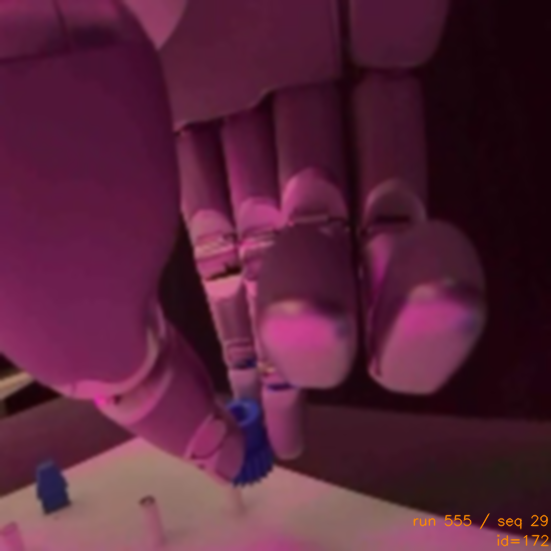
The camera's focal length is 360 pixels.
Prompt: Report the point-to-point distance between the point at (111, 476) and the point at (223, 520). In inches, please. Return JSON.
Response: {"answer_in": 4}

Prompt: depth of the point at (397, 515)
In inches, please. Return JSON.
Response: {"answer_in": 5}

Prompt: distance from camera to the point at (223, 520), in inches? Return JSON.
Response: {"answer_in": 6}

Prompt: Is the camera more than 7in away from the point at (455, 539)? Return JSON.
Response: {"answer": false}

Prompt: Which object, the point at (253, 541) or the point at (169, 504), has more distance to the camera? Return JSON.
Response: {"answer": "point at (169, 504)"}

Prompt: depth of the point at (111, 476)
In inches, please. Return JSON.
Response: {"answer_in": 8}

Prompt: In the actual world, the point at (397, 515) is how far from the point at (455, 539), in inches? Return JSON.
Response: {"answer_in": 1}

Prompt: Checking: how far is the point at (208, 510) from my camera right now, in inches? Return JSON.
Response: {"answer_in": 6}

